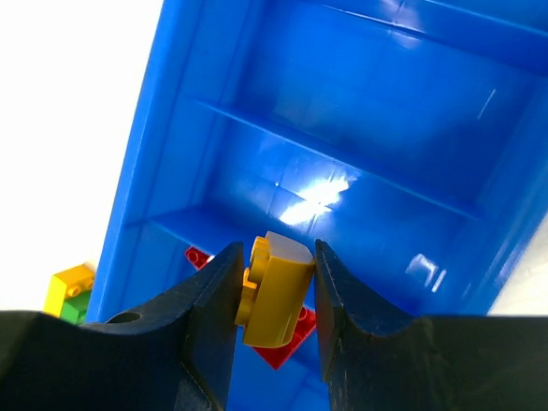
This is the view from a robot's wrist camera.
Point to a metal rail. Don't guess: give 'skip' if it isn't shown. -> skip
Locate a yellow brick with one point. Don't guess: give 'skip' if it isn't shown. -> (277,294)
Report the depth value at point (68,119). A rough figure will do. -> Depth: 0.33m.
Does the camera see point (149,140) from a shorter distance than point (325,335)? -> no
Point to a red brick. Don't guess: give 'skip' if it isn't shown. -> (279,356)
